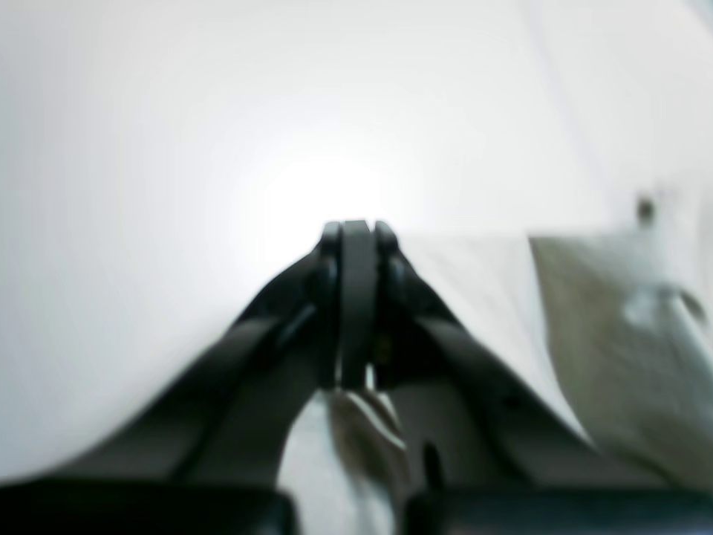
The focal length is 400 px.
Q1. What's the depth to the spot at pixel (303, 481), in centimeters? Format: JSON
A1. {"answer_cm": 16.6}

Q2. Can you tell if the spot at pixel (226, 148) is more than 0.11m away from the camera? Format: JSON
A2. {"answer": true}

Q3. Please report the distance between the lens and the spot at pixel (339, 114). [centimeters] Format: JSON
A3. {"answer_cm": 21.5}

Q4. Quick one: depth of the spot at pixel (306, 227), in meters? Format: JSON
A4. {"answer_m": 0.194}

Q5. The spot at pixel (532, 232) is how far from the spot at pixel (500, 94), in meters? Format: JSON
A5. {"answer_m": 0.092}

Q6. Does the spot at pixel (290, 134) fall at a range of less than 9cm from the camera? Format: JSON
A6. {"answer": false}

